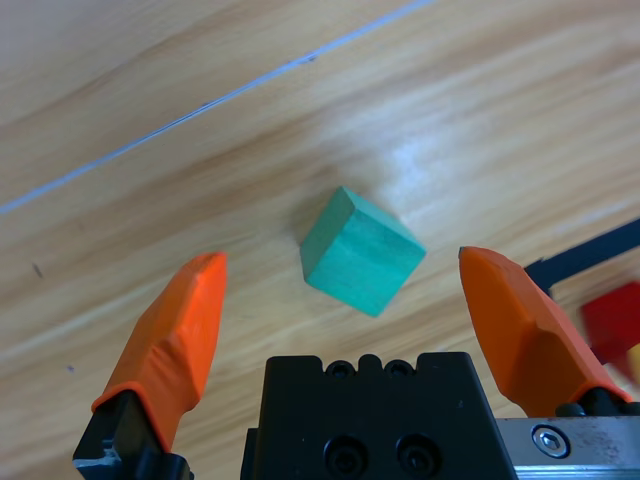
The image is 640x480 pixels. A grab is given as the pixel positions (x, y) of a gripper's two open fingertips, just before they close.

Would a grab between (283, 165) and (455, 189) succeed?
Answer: No

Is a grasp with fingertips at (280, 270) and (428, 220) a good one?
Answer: Yes

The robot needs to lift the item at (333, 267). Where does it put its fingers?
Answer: [[267, 234], [432, 248]]

